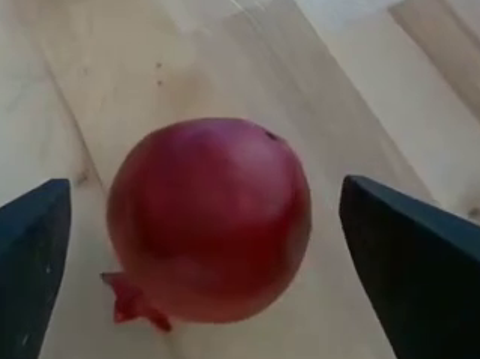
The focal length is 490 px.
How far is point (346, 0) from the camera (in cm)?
17.7
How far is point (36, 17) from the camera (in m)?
0.162
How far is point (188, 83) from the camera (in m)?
0.158
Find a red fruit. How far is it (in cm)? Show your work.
Location: (209, 218)
Opposite edges: (206, 117), (206, 323)
Size in the image = 323 − 117 = 206 px
True size ≈ 4.4 cm
Distance = focal length × true size / size in the image = 490 × 4.4 / 206 = 10.5 cm
